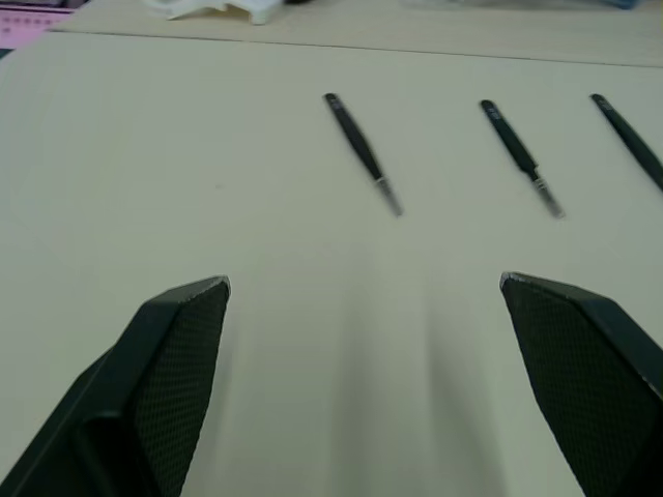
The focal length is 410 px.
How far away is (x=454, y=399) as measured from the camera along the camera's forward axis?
0.131 meters

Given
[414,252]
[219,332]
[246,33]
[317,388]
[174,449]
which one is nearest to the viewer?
[174,449]

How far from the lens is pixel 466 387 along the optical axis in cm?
13.3

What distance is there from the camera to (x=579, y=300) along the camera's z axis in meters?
0.072

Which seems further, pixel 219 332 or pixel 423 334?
pixel 423 334

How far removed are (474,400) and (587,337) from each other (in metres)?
0.071

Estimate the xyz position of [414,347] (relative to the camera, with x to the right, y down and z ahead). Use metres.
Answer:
(0.029, 0.035, 0.143)

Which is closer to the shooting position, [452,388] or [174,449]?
[174,449]

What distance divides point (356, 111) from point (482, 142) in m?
0.077

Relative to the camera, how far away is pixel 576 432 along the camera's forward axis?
0.072 meters

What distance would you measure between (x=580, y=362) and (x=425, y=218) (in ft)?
0.403

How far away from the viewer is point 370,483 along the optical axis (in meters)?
0.114

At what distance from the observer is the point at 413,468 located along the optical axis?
11.7 centimetres

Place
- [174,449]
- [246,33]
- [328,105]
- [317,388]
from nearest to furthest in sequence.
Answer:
[174,449]
[317,388]
[328,105]
[246,33]

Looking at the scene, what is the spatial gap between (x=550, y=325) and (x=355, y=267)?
9.5 centimetres

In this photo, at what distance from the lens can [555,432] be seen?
79 mm

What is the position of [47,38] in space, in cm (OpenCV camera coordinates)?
(-23.9, -17.5, 34.0)

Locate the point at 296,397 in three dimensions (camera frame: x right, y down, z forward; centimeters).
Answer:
(-1.1, 4.8, 13.0)

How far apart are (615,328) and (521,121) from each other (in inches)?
8.27

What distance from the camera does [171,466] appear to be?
0.066m

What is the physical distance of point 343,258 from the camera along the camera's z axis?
0.563 feet

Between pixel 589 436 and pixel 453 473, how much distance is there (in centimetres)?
5.8

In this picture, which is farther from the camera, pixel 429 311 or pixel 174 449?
pixel 429 311
